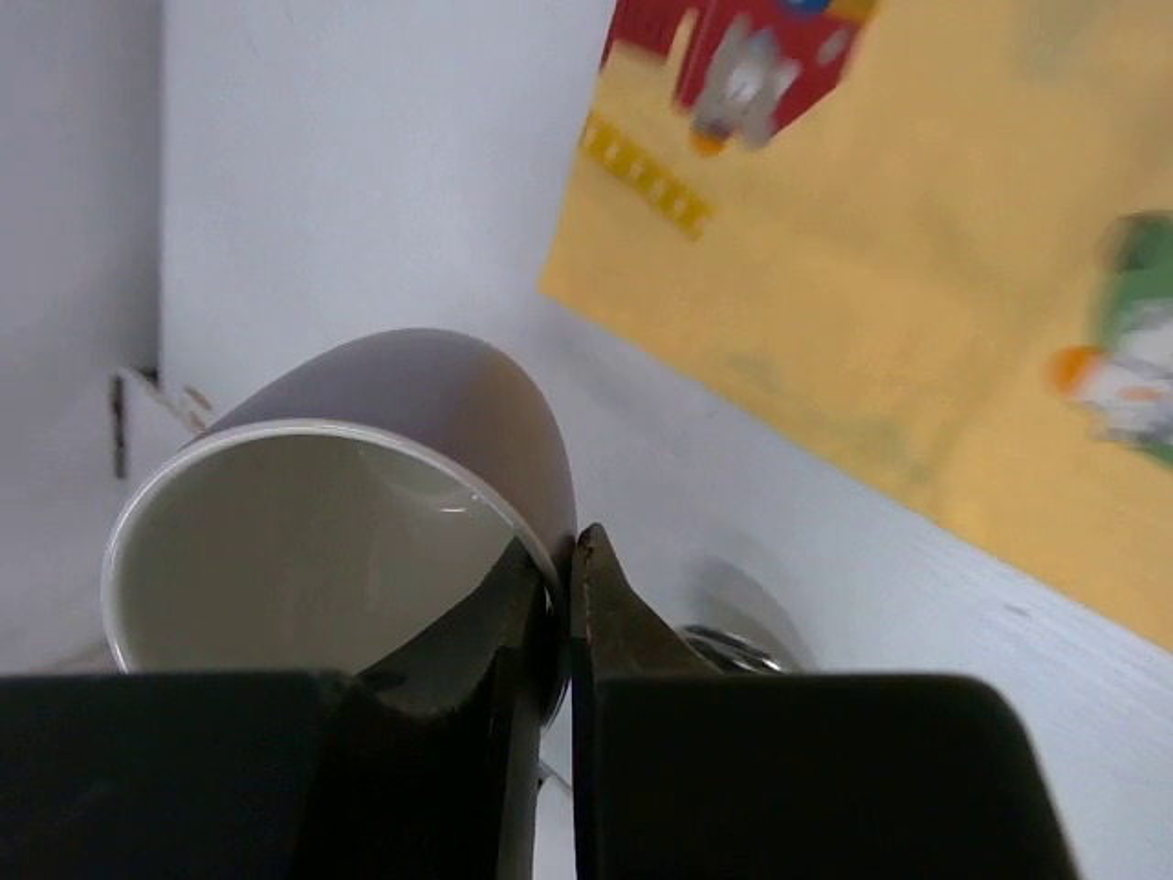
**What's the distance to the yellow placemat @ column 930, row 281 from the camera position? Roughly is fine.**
Around 20 cm.

